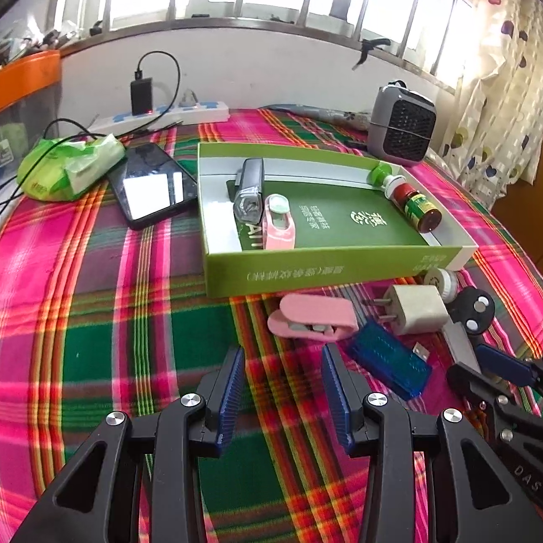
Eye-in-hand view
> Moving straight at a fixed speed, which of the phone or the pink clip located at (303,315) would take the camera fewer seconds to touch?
the pink clip
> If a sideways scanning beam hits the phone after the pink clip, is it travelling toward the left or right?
left
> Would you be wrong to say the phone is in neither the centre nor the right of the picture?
no
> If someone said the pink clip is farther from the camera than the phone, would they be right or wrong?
wrong
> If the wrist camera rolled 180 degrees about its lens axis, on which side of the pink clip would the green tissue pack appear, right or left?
right
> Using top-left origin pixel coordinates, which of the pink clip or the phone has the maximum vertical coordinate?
the pink clip
